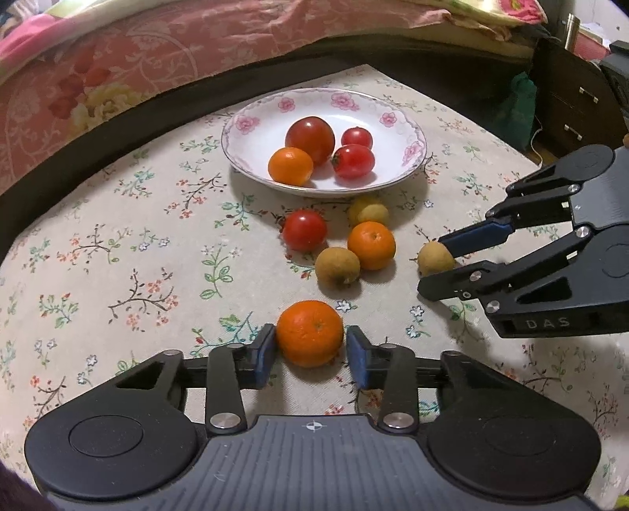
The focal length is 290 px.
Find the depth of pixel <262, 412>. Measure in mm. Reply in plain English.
The range from the camera to pixel <262, 412> is 142 millimeters.

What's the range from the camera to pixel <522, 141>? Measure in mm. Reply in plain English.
Relative to the camera, pixel <522, 141> sits at a depth of 805 millimeters.

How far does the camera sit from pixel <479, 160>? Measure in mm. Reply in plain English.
The distance between the lens and pixel <479, 160> is 273 millimeters.

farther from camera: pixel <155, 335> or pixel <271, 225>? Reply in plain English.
Comparing pixel <271, 225> and pixel <155, 335>, the more distant object is pixel <271, 225>.

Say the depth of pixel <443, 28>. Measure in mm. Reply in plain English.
The picture puts pixel <443, 28> at a depth of 405 millimeters.

